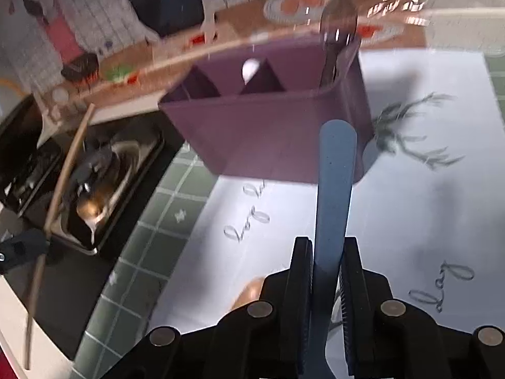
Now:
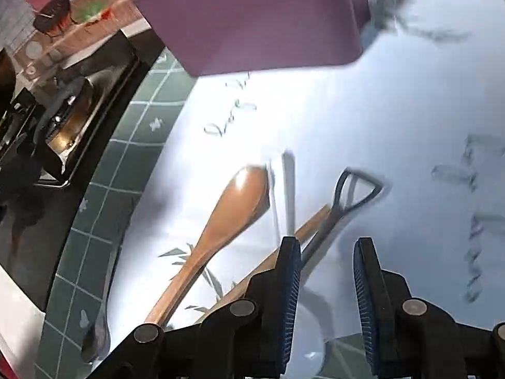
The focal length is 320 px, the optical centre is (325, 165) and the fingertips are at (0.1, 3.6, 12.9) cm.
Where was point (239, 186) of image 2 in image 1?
[252, 294]
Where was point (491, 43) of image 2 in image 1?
[479, 166]
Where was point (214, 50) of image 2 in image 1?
[234, 159]
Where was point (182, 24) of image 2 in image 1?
[204, 133]
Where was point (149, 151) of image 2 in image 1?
[175, 241]
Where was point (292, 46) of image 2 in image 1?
[302, 167]
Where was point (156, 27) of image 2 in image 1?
[180, 131]
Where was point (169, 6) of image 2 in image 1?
[192, 118]
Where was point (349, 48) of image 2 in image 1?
[351, 173]
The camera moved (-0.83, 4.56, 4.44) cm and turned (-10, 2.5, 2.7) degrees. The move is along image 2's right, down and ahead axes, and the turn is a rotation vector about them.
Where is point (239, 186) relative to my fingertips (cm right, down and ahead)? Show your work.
In image 1: (252, 294)
Lens distortion: too large to triangulate
Estimated depth ≈ 19.0 cm
Right of the camera ≈ -5.3 cm
Down from the camera ≈ 1.3 cm
Offset = (right, down, depth) - fingertips = (-5.3, 1.3, 19.0) - (0.1, 3.6, 12.9) = (-5.4, -2.3, 6.1) cm
Between the fingers? no
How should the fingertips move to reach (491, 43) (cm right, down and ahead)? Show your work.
In image 1: (479, 166)
Lens distortion: too large to triangulate
Estimated depth ≈ 21.3 cm
Right of the camera ≈ 13.0 cm
Down from the camera ≈ -9.6 cm
Offset = (right, down, depth) - fingertips = (13.0, -9.6, 21.3) - (0.1, 3.6, 12.9) = (12.9, -13.2, 8.4) cm
Between the fingers? no
